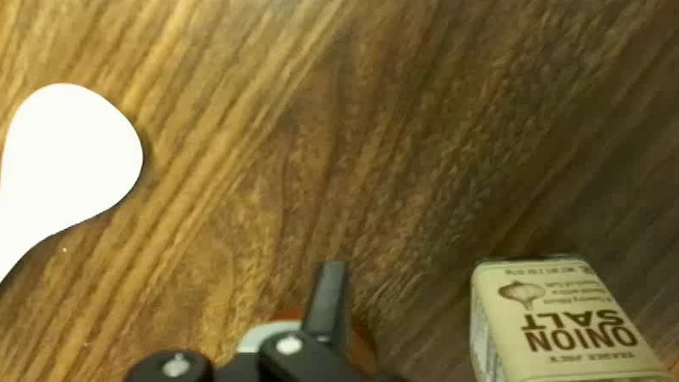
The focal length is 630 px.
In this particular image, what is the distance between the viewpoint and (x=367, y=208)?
213 millimetres

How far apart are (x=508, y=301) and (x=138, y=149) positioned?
122 millimetres

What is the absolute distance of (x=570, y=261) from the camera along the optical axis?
8.19 inches

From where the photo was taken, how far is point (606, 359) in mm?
157

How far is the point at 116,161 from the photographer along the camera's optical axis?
20.1 cm

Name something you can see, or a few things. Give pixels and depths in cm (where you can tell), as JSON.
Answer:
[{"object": "bottle", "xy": [574, 334], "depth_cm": 16.8}, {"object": "white spoon", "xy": [71, 154], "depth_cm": 20.0}, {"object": "lid", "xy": [361, 346]}]

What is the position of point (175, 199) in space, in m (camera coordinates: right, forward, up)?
(-0.054, 0.213, -0.003)

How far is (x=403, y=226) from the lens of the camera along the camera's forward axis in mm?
215

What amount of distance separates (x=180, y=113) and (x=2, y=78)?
2.07 inches

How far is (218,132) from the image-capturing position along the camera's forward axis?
0.205 m

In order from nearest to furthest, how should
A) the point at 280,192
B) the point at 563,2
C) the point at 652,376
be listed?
the point at 652,376 < the point at 563,2 < the point at 280,192

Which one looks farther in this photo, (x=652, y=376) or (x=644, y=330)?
(x=644, y=330)

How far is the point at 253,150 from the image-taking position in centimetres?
20.7

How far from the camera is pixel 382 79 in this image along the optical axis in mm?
197

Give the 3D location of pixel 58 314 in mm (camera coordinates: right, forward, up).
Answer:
(-98, 230, -44)

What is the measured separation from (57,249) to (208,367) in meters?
0.133

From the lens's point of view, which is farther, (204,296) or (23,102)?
(204,296)

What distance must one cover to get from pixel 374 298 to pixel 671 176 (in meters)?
0.112
